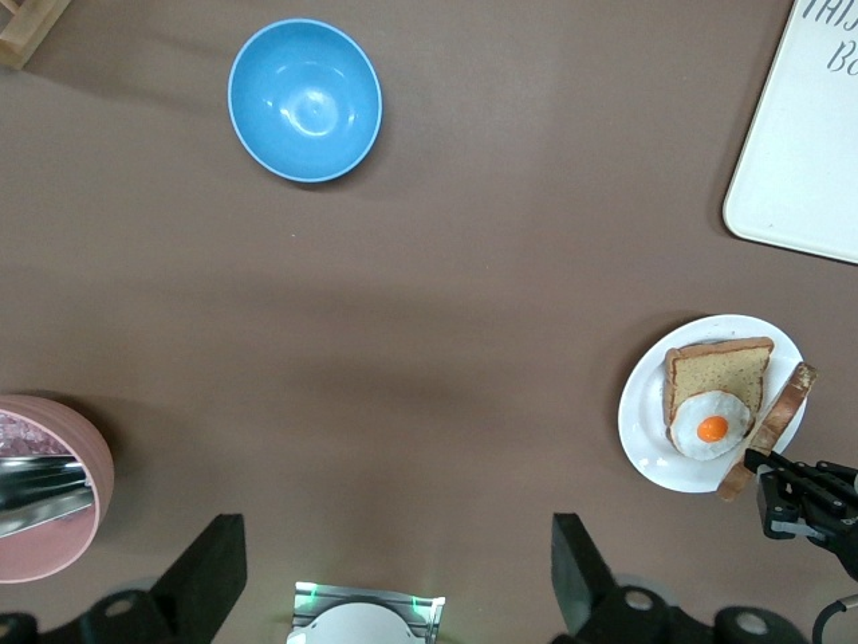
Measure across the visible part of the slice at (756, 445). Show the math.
Real size: about 17.0 cm
Endpoints: (720, 497), (812, 368)
Apparent size = sqrt((812 - 720)^2 + (497 - 368)^2) = 158 px
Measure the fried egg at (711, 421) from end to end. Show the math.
Real size: about 8.9 cm
Endpoints: (681, 452), (736, 397)
Apparent size = sqrt((736 - 681)^2 + (452 - 397)^2) = 78 px
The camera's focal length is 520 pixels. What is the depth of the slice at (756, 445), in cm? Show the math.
Depth = focal length * real size / apparent size = 520 * 17.0 / 158 = 55.9 cm
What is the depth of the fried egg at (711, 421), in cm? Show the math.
Depth = focal length * real size / apparent size = 520 * 8.9 / 78 = 59.3 cm
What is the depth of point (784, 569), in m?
0.706
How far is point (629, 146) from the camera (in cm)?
53.9
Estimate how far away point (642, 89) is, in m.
0.524
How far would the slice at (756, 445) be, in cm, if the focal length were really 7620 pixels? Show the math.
Depth = focal length * real size / apparent size = 7620 * 17.0 / 158 = 819.9 cm
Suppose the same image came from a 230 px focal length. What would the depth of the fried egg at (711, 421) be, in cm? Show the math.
Depth = focal length * real size / apparent size = 230 * 8.9 / 78 = 26.2 cm
